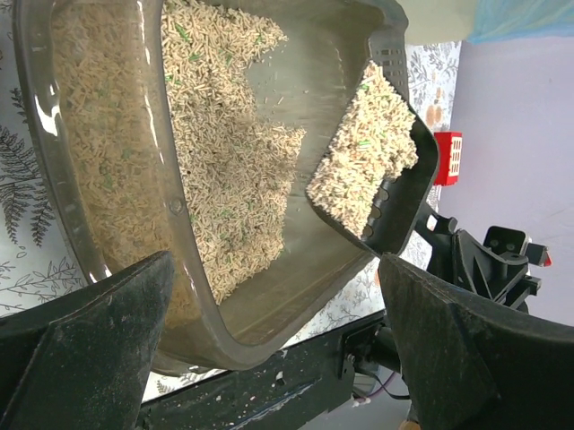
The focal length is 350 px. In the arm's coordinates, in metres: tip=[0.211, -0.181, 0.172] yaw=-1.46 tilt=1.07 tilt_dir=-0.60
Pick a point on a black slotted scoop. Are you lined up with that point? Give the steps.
Black slotted scoop: pixel (399, 199)
Spot straight below the gripper: (125, 224)
Error right in the image ≈ 0.154 m
Error up in the image ≈ 0.014 m
Image right, in the arm's axes = (cos(yaw), sin(yaw)) = (cos(-1.46), sin(-1.46)) = (0.111, -0.994)
Image up, in the arm's axes = (-sin(yaw), cos(yaw)) = (0.994, 0.111)
Move = error right · image right + error up · image up = 0.154 · (0.111, -0.994) + 0.014 · (0.994, 0.111) = (0.031, -0.152) m
Goal = tip + move = (0.211, -0.181) + (0.031, -0.152) = (0.242, -0.333) m
Distance to move = √(0.031² + (-0.152)²) = 0.155 m
Lined up (within 0.02 m)? 0.155 ≥ 0.02, so no
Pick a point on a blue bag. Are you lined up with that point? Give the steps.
Blue bag: pixel (500, 20)
Spot straight below the gripper: (125, 224)
Error right in the image ≈ 0.388 m
Error up in the image ≈ 0.208 m
Image right, in the arm's axes = (cos(yaw), sin(yaw)) = (cos(-1.46), sin(-1.46)) = (0.111, -0.994)
Image up, in the arm's axes = (-sin(yaw), cos(yaw)) = (0.994, 0.111)
Move = error right · image right + error up · image up = 0.388 · (0.111, -0.994) + 0.208 · (0.994, 0.111) = (0.250, -0.363) m
Goal = tip + move = (0.211, -0.181) + (0.250, -0.363) = (0.461, -0.544) m
Distance to move = √(0.250² + (-0.363)²) = 0.441 m
Lined up (within 0.02 m)? 0.441 ≥ 0.02, so no
